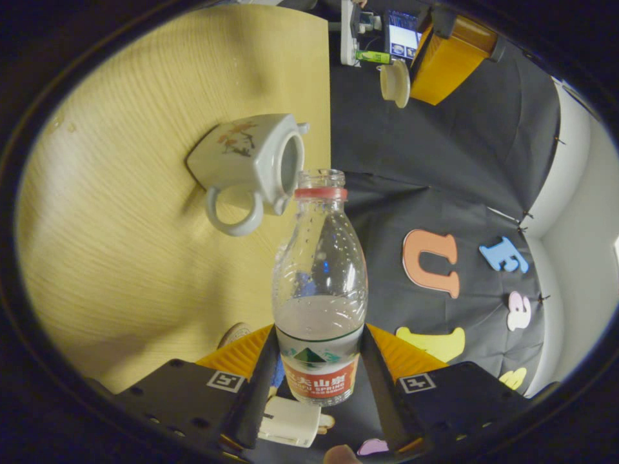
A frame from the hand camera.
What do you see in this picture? Your gripper is holding an open, partly filled plastic bottle near a white ceramic pot on a wooden table, with colorful letter shapes on a dark surface beyond.
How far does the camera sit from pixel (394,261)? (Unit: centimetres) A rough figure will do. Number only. 74
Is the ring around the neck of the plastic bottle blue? No, it's red.
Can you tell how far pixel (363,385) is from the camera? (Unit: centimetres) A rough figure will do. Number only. 45
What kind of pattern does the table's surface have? A light wood grain.
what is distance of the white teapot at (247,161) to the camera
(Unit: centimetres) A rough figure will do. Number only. 8
